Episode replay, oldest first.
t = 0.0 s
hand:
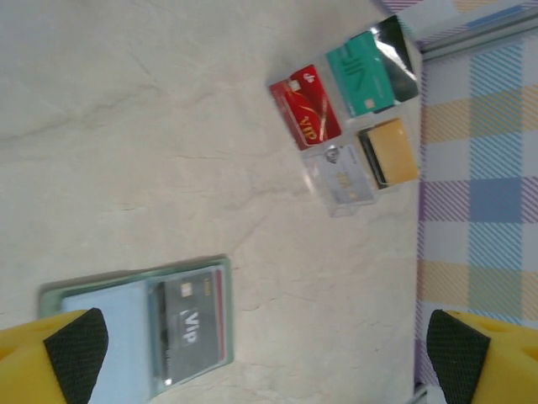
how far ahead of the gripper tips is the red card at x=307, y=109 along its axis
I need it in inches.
around 12.4 inches

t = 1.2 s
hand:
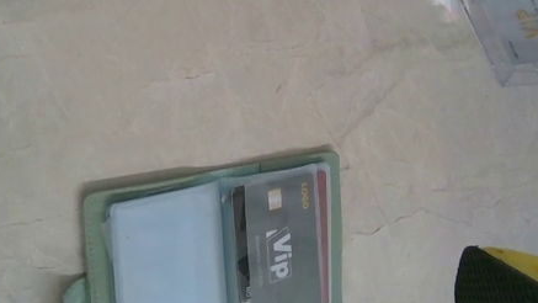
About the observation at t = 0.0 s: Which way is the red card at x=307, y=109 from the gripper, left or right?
right

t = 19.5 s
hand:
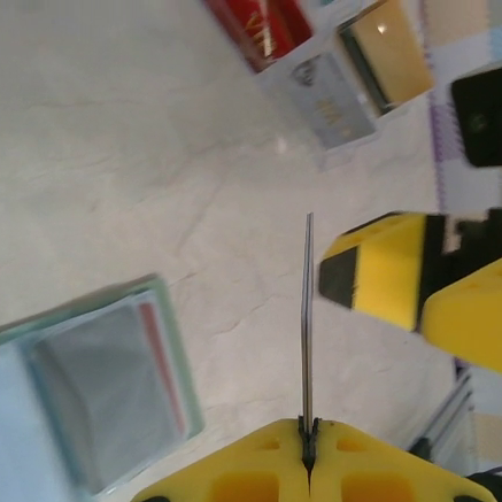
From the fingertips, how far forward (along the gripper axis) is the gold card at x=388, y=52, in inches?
around 13.4 inches

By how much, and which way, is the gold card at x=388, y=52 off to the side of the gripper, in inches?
right by 2.6 inches

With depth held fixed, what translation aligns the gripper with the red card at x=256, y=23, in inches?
left by 1.4 inches, then up by 3.7 inches

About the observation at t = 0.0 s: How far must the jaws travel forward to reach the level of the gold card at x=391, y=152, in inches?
around 13.0 inches

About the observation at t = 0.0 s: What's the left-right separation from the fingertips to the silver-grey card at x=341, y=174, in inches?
right by 3.9 inches

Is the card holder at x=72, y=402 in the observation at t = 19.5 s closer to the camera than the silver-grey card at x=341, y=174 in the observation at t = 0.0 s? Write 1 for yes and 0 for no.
1

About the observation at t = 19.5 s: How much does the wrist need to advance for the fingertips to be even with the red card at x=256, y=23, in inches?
around 11.7 inches

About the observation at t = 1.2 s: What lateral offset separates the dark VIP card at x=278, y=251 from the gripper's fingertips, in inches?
right by 1.4 inches

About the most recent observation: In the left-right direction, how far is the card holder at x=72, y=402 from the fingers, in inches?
left by 4.6 inches

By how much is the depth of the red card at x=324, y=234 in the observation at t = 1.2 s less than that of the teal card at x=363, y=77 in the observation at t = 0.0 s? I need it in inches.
3.2 inches

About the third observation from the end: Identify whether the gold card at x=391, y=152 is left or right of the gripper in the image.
right

